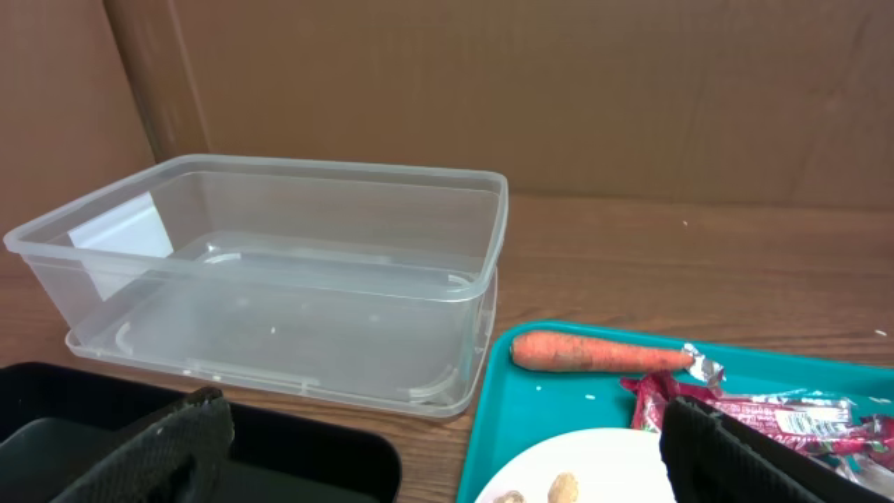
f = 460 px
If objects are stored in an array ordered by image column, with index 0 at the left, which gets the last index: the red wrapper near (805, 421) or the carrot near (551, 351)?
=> the red wrapper
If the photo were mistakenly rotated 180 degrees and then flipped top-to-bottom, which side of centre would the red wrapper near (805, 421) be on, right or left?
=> left
